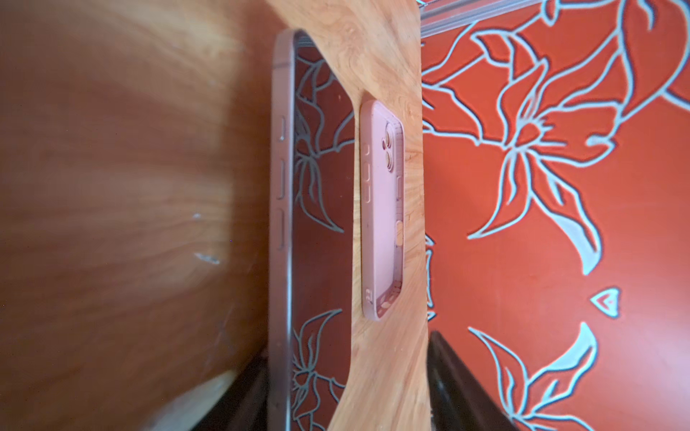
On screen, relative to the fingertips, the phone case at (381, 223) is higher.
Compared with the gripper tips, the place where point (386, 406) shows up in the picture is lower.
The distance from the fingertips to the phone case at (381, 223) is 111 millimetres.
